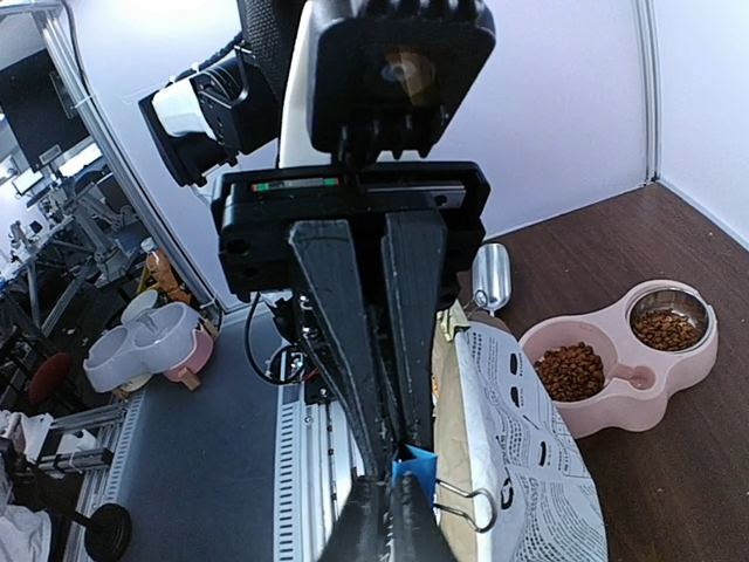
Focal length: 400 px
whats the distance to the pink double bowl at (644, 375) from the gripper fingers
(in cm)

42.1

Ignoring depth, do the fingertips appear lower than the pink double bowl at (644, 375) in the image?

yes

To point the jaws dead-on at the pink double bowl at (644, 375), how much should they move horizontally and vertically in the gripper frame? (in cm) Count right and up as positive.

30.1, -16.8

